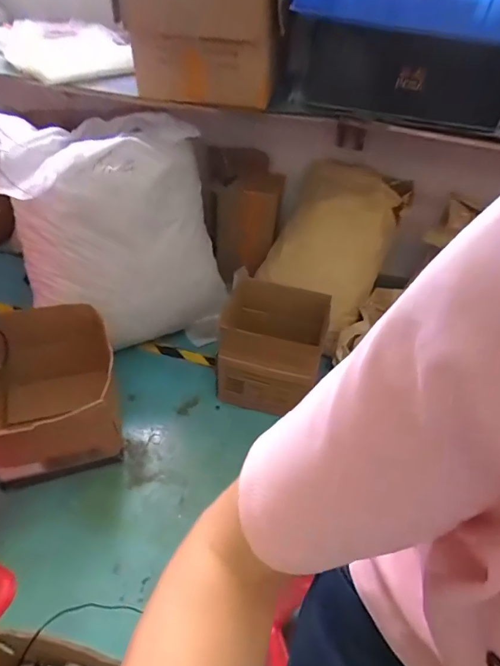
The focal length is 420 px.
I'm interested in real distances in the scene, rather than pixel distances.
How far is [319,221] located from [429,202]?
447 millimetres

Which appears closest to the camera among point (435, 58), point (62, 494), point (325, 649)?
point (325, 649)

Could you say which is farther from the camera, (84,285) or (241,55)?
(84,285)

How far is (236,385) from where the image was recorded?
116.3 cm

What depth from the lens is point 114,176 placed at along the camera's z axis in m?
0.997

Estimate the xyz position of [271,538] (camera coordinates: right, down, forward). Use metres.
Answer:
(0.011, 0.102, 0.206)

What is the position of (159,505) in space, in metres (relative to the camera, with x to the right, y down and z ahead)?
(-0.212, 0.408, 0.992)

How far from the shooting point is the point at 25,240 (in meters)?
1.136

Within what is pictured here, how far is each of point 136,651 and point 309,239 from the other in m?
1.245

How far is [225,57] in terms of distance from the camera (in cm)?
92.3

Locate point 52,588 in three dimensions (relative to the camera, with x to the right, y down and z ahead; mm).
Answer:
(-455, 591, 978)

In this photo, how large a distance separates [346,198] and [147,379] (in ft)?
2.622

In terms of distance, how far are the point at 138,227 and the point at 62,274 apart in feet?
0.757

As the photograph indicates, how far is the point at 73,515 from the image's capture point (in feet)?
3.363

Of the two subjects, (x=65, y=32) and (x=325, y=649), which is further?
(x=65, y=32)

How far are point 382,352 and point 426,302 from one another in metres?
0.027

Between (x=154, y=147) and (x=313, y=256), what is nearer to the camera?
(x=154, y=147)

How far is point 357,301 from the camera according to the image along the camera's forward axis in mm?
1451

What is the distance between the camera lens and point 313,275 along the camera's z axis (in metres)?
1.406

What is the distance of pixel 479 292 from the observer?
13.3 centimetres

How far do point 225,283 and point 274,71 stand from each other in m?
0.658

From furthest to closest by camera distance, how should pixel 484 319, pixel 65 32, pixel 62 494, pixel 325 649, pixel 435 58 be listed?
pixel 65 32 > pixel 62 494 > pixel 435 58 > pixel 325 649 > pixel 484 319

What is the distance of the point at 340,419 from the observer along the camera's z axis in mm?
182
